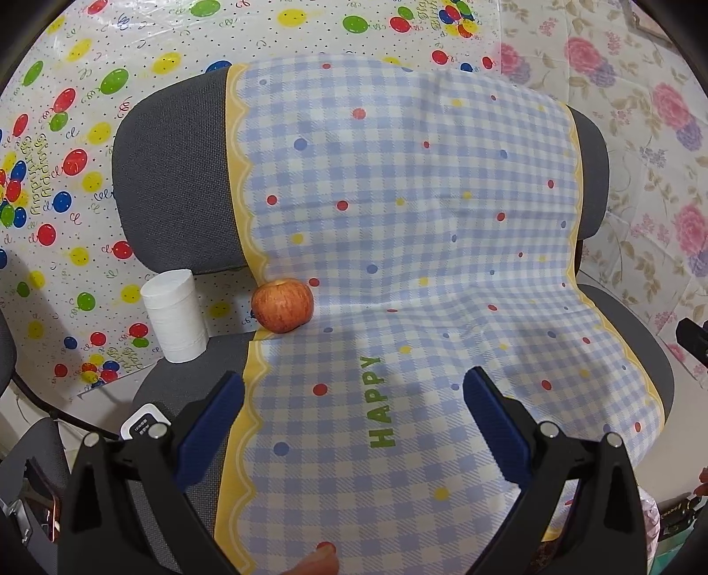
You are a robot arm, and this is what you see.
point (541, 324) range from camera = 335mm.
distance between the gingham cloth at pixel (398, 199) and the toilet paper roll at pixel (175, 315) = 307mm.
distance camera to point (388, 456) = 212mm.
the toilet paper roll at pixel (175, 315) depth (from camera) = 276mm.
the apple at pixel (283, 305) ↔ point (258, 293) distance = 40mm.
point (430, 293) rearward offset from point (296, 526) = 253mm.
the gingham cloth at pixel (398, 199) depth from viewpoint = 318mm.
range to the apple at pixel (283, 305) = 327mm.
